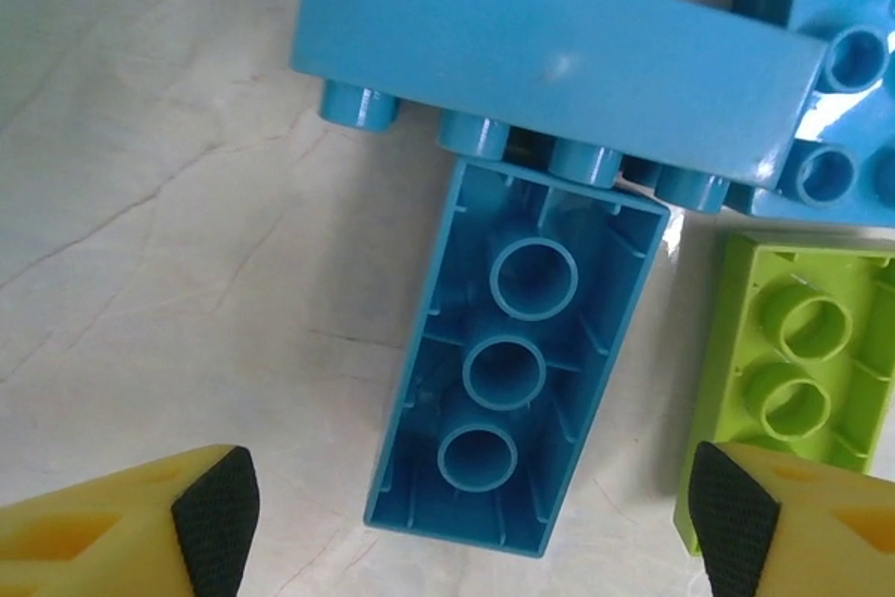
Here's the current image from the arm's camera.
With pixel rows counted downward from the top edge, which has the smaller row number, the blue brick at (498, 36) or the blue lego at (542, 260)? The blue brick
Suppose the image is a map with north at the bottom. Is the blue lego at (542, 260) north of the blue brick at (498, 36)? Yes
